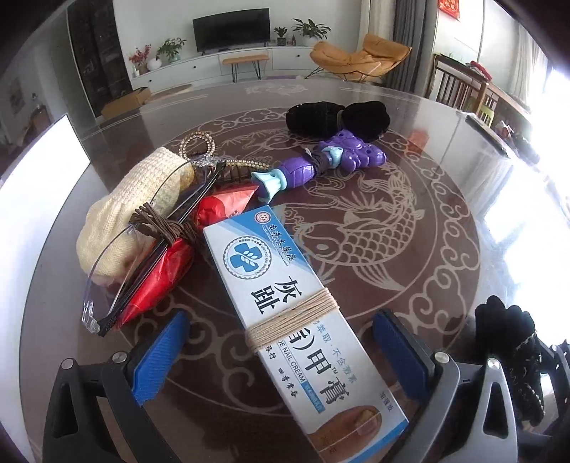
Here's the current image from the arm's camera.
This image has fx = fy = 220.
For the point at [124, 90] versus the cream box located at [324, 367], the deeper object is the point at [124, 90].
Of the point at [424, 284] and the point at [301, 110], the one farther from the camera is the point at [301, 110].
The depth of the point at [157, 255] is 10.3 centimetres.
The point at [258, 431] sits 8.1 centimetres from the camera.
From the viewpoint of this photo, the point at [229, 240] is 11.1 centimetres away.
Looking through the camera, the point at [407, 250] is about 13.6 centimetres away.
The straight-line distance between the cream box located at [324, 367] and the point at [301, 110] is 22.4 centimetres.
